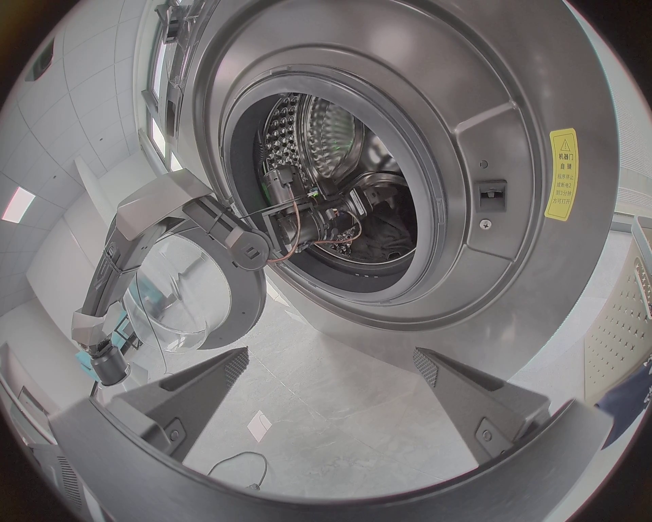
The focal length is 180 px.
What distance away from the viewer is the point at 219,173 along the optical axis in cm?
26.9

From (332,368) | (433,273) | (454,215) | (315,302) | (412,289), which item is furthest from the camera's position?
(332,368)

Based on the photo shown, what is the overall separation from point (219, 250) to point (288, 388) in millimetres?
504

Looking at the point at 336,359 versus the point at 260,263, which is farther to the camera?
the point at 336,359

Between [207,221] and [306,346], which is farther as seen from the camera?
[306,346]

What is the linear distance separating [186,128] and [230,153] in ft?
0.432

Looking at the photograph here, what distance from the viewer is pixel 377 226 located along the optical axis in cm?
36.9

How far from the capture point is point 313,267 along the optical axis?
0.358 metres

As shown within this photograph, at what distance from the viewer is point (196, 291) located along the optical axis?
310 millimetres

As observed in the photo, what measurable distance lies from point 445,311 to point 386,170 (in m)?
0.342

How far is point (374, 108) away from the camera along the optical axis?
3.51 inches

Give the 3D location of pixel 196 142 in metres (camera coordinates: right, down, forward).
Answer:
(-0.221, -0.202, 0.223)

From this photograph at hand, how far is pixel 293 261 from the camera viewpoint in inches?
13.93

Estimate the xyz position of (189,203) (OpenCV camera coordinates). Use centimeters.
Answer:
(-18.1, -7.5, 19.1)

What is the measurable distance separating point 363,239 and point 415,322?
0.191m

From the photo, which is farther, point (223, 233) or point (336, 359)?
point (336, 359)

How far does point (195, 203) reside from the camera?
0.641ft

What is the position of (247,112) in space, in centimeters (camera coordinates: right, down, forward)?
(-8.6, -16.1, 14.6)

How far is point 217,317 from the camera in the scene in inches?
14.89

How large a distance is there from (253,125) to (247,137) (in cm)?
2.0

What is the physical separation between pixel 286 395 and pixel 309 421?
0.419 ft

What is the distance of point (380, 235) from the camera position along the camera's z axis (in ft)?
1.145

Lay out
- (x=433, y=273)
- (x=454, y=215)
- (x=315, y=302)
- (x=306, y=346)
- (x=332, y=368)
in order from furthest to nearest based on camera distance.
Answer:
(x=306, y=346)
(x=332, y=368)
(x=315, y=302)
(x=433, y=273)
(x=454, y=215)
